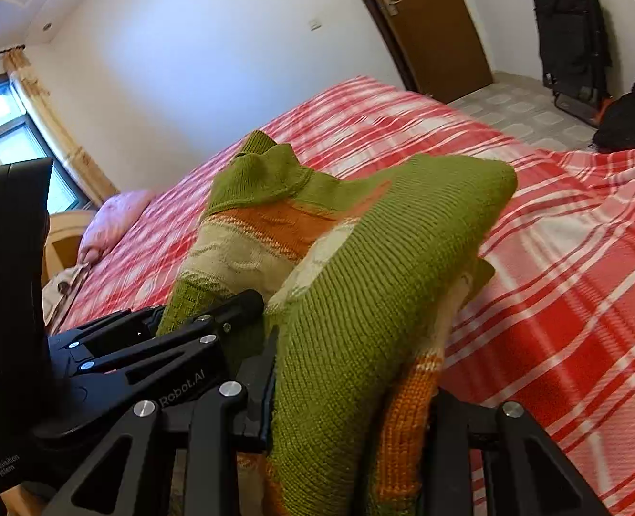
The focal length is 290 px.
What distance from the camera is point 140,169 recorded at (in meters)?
2.053

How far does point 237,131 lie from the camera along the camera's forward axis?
2041 millimetres

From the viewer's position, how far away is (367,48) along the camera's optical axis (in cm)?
175.4

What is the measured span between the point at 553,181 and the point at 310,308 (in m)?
0.278

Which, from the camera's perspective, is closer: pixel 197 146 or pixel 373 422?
pixel 373 422

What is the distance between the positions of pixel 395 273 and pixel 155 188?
259.7 cm

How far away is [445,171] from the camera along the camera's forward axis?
0.094 m

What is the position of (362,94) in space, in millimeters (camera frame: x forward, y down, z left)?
(779, -493, -133)

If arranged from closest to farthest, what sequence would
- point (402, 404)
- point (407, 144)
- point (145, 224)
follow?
1. point (402, 404)
2. point (407, 144)
3. point (145, 224)

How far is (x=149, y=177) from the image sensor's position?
211.4cm

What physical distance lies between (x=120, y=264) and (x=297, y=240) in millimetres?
910

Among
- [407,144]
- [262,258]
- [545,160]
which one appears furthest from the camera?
[407,144]

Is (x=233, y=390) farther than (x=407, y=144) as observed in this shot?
No

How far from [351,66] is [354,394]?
2.310m

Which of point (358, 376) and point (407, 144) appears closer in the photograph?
point (358, 376)

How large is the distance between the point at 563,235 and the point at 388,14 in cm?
218.7

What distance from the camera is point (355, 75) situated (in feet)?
6.166

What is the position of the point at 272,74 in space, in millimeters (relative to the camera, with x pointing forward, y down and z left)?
(1830, -1341, 337)

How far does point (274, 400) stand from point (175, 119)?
94.61 inches

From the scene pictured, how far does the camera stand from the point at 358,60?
1.812 metres

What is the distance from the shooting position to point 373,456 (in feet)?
0.204

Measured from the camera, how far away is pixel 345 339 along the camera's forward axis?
0.072m

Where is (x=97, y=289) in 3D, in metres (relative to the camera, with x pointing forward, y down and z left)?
(0.800, 0.109, 0.762)
